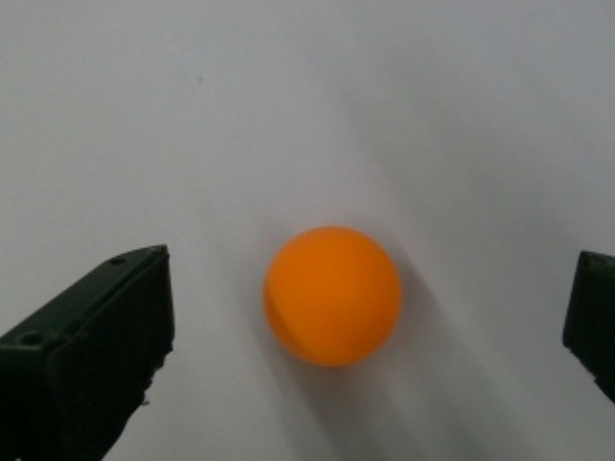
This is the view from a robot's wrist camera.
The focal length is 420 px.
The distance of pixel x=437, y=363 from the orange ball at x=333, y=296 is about 5.1 cm.
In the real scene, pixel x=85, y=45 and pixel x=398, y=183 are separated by 14.2 cm, point to point.
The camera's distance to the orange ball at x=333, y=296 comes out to 10.5 cm.
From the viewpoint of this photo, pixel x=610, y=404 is 12.4 cm away.
